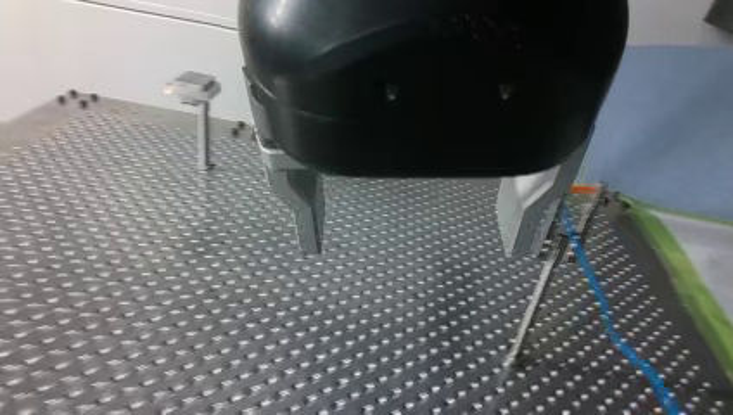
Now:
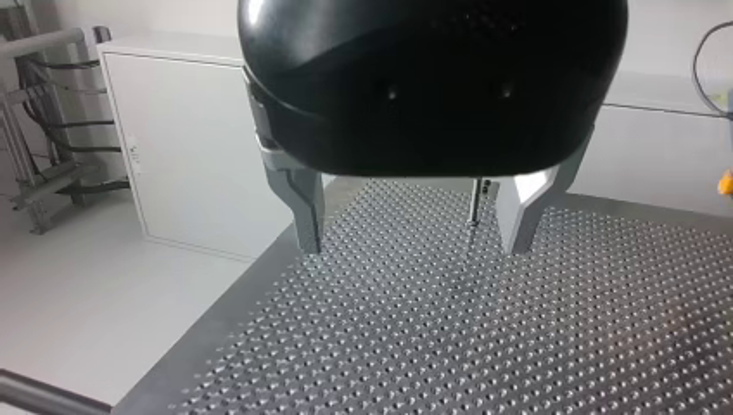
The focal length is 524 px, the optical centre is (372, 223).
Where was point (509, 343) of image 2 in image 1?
[200, 309]
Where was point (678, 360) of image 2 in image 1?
[404, 318]
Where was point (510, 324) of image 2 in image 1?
[211, 285]
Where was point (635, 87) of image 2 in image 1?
hidden
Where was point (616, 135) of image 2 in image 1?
hidden
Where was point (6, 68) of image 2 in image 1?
out of view
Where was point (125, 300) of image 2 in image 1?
out of view
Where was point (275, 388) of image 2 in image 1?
out of view
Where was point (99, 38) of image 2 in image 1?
out of view
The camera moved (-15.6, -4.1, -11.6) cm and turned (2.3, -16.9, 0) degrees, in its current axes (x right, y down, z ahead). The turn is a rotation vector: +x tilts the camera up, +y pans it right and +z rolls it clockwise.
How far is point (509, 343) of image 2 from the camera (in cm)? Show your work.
In image 1: (200, 309)
Lens distortion: small
Corrected for the turn = (200, 309) rotated by (-2.3, 16.9, 0) degrees = (360, 326)
Parallax in x = 360 - 509 = -149 px
Pixels from centre = 360 - 372 = -12 px
Depth = (focal length × move right - pixels from centre × move ahead) / parallax = (524 × (-15.6) - (-12) × (-11.6)) / (-149) = (-8174.4 - 139.2) / (-149) = -8313.6 / (-149) = 55.8 cm
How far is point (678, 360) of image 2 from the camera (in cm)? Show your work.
In image 1: (404, 318)
Lens distortion: small
Corrected for the turn = (404, 318) rotated by (-2.3, 16.9, 0) degrees = (568, 347)
Parallax in x = 568 - 678 = -110 px
Pixels from centre = 568 - 372 = 196 px
Depth = (focal length × move right - pixels from centre × move ahead) / parallax = (524 × (-15.6) - 196 × (-11.6)) / (-110) = (-8174.4 - (-2273.6)) / (-110) = -5900.8 / (-110) = 53.6 cm
